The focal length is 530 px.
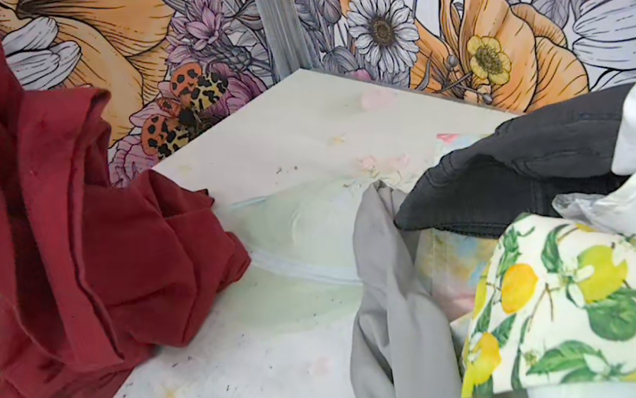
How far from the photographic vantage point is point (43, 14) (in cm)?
63.8

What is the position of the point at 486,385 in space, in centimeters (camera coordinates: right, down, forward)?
(7.5, 7.6, 23.0)

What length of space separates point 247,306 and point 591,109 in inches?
12.47

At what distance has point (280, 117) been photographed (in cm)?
72.7

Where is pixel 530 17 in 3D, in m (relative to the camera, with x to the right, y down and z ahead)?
(0.233, -0.183, 0.534)

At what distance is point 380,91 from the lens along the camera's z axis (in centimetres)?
70.7

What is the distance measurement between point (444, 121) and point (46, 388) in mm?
441

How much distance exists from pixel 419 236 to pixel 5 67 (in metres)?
0.31

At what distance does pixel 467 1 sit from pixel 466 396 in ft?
1.53

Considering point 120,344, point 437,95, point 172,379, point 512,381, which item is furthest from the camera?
point 437,95

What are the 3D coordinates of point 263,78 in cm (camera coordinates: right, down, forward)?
(-8.2, -18.3, 86.1)

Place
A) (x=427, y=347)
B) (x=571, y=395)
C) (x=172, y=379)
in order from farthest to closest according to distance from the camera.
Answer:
(x=172, y=379)
(x=427, y=347)
(x=571, y=395)

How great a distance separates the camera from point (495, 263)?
0.826ft

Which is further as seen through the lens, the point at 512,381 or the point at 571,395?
the point at 512,381

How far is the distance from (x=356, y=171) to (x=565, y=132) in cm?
27.6

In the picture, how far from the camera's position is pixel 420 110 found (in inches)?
25.20

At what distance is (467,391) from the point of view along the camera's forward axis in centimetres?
24.3

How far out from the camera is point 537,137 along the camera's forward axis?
0.35m

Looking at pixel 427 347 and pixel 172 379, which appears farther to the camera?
pixel 172 379

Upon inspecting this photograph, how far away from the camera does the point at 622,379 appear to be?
0.18m

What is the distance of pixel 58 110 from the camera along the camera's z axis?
355 mm

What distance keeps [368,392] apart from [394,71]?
493mm

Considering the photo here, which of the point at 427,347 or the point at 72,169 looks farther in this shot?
the point at 72,169
